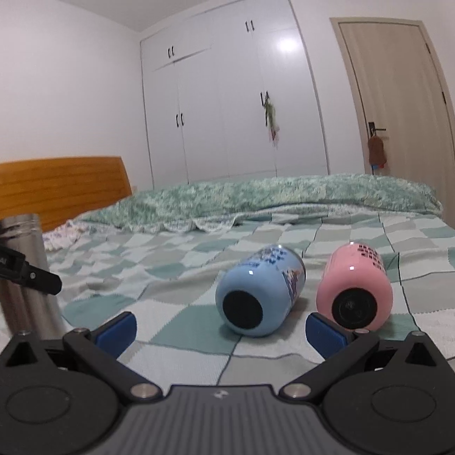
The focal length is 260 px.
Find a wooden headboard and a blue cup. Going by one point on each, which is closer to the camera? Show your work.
Wooden headboard: at (32, 189), depth ≈ 132.2 cm
Blue cup: at (258, 292), depth ≈ 25.5 cm
Compare the depths: 25.5 < 132.2
Closer: blue cup
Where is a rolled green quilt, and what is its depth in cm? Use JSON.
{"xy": [274, 196], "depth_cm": 98.4}
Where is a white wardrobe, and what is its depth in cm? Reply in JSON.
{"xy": [232, 104], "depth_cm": 206.7}
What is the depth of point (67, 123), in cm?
161.9
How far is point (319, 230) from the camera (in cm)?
71.8
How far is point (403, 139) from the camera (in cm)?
157.4
